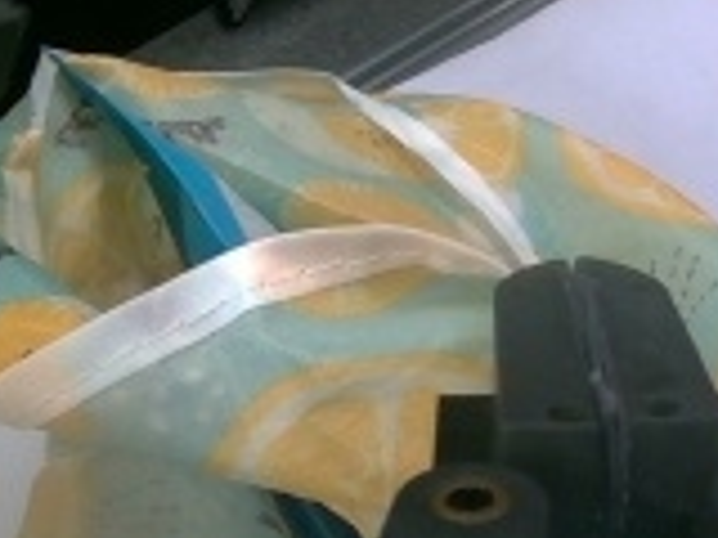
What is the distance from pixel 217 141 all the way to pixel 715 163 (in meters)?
0.312

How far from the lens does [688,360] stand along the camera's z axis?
0.287ft

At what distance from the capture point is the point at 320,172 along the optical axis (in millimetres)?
187

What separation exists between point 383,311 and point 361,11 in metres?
1.483

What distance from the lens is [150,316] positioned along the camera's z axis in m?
0.161

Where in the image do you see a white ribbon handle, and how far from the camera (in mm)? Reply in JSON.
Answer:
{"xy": [208, 302], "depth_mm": 164}

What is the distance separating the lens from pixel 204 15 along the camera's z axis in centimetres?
165.7

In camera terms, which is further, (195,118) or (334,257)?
(195,118)

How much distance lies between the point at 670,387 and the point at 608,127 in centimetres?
39.7

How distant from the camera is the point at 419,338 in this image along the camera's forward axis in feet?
0.539

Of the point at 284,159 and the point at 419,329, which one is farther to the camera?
the point at 284,159

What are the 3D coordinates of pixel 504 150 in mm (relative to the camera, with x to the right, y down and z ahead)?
(31, -25, 202)

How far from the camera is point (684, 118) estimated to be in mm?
453

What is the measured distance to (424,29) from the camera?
5.025 feet

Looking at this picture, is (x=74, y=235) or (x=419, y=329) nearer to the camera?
(x=419, y=329)

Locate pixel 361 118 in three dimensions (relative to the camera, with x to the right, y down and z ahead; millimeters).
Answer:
(1, -30, 197)

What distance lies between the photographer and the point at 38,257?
0.624 feet
